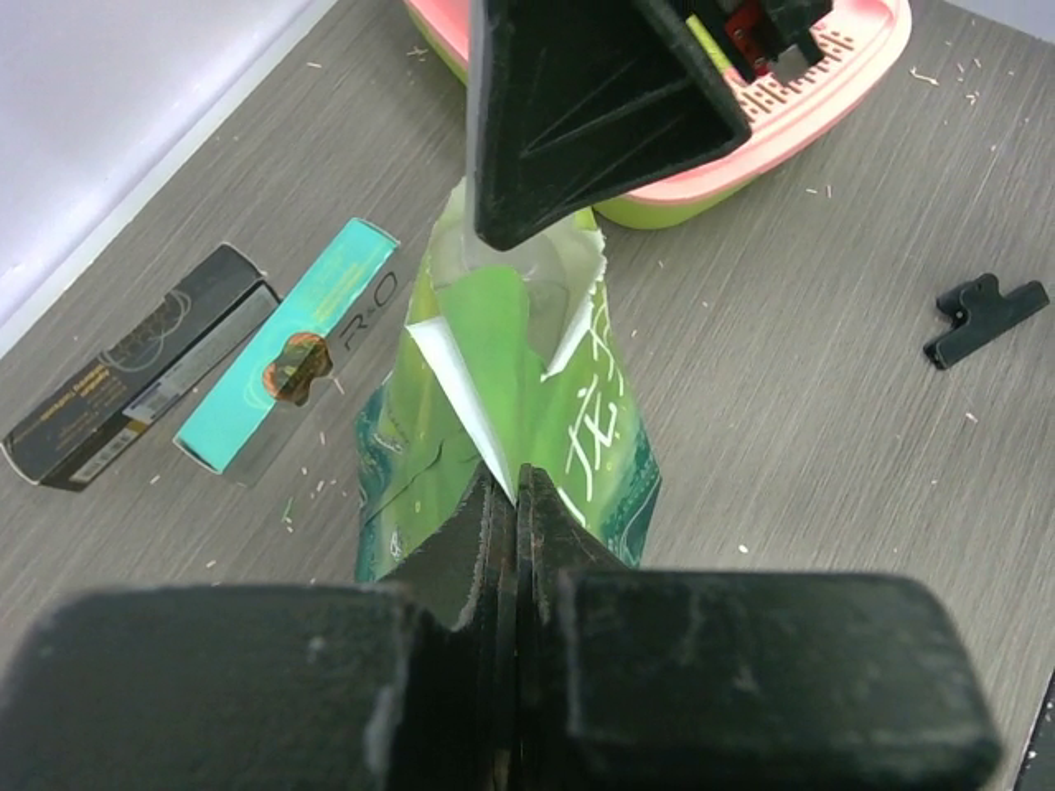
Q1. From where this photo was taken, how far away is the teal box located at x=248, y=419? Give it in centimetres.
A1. 39.6 cm

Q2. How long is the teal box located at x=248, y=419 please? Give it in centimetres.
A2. 18.7 cm

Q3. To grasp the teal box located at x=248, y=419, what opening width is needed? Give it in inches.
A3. 2.2 in

